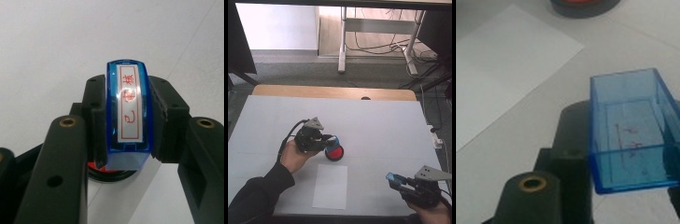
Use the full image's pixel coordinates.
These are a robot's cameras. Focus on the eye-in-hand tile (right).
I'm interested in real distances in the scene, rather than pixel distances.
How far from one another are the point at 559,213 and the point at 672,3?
26.2 centimetres

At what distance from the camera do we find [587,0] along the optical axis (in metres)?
0.291

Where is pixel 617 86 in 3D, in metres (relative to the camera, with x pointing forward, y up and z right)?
(0.126, 0.010, 0.019)

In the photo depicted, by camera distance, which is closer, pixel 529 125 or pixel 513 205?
pixel 513 205

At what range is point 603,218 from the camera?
189mm

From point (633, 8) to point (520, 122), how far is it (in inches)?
5.50

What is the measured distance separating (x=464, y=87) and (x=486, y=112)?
3.7 centimetres

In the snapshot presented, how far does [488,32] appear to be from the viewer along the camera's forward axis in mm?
317

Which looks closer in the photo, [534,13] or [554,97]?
[554,97]

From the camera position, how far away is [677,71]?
23.8 centimetres

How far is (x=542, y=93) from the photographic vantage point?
256 millimetres

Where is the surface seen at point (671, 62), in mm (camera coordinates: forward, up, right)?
(245, 36, 76)

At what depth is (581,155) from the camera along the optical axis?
0.078m

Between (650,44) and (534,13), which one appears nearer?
(650,44)

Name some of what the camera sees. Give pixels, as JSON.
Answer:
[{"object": "clear blue cap", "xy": [638, 133]}]

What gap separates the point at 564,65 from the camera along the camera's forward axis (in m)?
0.268

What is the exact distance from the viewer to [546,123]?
238 mm

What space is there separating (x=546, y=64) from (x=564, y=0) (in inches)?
2.57
